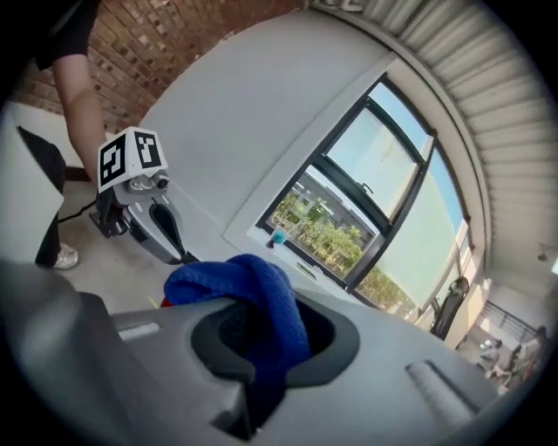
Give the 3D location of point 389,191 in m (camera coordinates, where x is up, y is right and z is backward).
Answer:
(0.296, 0.963, -0.970)

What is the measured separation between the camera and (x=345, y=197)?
39.58 inches

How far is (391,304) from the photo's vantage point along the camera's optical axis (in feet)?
3.916

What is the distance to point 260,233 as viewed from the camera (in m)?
0.814

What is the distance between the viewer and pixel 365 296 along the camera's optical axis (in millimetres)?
1095

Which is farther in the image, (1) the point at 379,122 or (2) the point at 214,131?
(1) the point at 379,122

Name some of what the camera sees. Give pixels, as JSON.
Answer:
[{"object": "cloth", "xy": [255, 291]}]

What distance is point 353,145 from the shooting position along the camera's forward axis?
902 millimetres

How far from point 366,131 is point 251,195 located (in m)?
1.131

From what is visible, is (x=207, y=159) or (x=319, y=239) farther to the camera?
(x=319, y=239)

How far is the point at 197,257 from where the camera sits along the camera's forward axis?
2.116 feet

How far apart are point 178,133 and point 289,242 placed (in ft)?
3.350

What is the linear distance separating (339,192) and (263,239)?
71.3 centimetres

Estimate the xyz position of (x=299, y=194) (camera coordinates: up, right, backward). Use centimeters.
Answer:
(22.6, 13.8, -98.5)

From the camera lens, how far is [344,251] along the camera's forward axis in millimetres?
1085

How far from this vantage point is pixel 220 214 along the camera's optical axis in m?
0.627
